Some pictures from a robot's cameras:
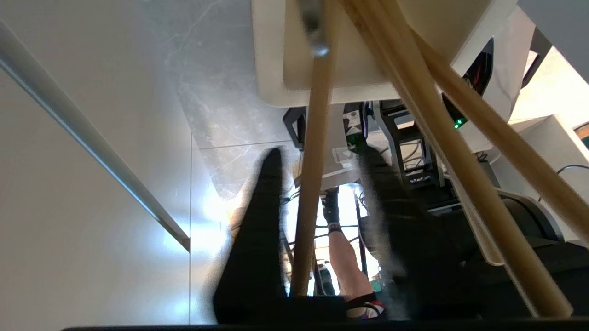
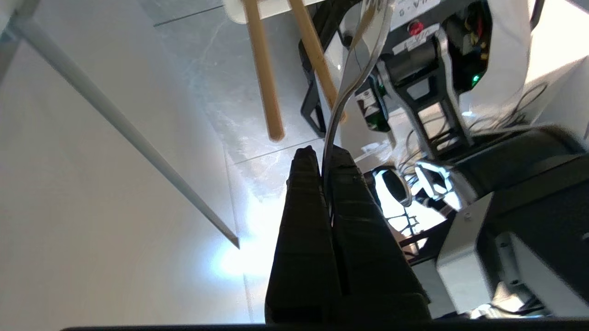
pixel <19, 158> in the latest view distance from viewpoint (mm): 226
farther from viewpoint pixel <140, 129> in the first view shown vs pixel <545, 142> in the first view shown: pixel <545, 142> in the first view shown
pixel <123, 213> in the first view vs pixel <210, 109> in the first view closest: pixel <123, 213> in the first view
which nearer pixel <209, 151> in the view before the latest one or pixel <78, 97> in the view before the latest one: pixel <78, 97> in the view before the latest one
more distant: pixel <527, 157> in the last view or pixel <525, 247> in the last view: pixel <527, 157> in the last view
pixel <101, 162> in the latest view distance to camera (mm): 317
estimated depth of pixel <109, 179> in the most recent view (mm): 325
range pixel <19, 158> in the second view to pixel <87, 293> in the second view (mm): 119
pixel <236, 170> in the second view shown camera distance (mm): 1138
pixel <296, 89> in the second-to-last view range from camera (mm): 114
